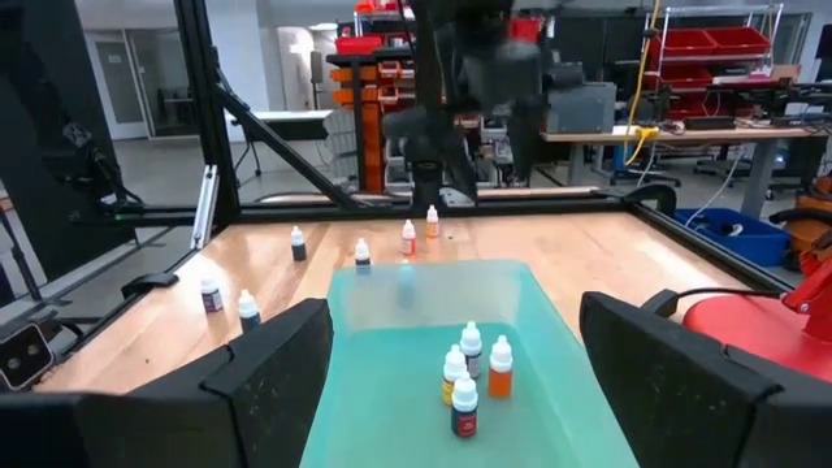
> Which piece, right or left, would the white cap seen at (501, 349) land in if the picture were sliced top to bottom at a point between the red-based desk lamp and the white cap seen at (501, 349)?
left
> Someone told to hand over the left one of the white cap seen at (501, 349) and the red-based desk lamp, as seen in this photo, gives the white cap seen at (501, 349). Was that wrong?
no
